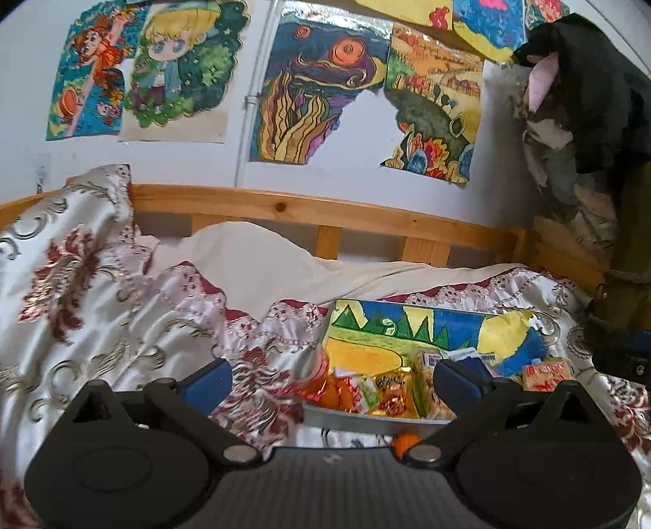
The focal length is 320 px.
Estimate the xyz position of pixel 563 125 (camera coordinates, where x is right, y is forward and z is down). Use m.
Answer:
(0.488, 0.470, -0.301)

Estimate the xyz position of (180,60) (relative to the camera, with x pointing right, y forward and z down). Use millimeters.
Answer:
(-316, 531, -449)

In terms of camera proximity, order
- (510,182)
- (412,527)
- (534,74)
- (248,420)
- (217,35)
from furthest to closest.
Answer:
(510,182) > (217,35) > (534,74) > (248,420) > (412,527)

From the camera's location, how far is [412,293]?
0.575 m

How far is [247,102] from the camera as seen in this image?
1.936ft

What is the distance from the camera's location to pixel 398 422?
30.1cm

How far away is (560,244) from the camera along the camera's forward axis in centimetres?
61.7

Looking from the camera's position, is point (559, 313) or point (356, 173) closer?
point (559, 313)

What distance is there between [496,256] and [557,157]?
303 millimetres

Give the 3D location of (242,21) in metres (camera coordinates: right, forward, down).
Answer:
(-0.184, 0.525, -0.539)

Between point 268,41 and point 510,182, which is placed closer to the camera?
point 268,41

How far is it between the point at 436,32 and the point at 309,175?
489 millimetres

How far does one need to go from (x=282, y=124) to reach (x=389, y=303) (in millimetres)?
425

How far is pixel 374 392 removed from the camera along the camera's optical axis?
0.357m

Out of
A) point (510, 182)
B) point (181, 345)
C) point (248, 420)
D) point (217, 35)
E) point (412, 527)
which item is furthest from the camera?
point (510, 182)

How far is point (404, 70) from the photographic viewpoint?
0.614 metres

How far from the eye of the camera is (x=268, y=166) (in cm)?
64.2

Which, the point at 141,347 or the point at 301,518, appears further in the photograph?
the point at 141,347

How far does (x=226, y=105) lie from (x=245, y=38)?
0.540ft

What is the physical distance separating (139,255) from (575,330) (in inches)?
29.55

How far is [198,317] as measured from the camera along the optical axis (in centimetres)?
40.4

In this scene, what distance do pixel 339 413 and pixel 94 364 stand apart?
299mm

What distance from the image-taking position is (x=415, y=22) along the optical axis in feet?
1.861
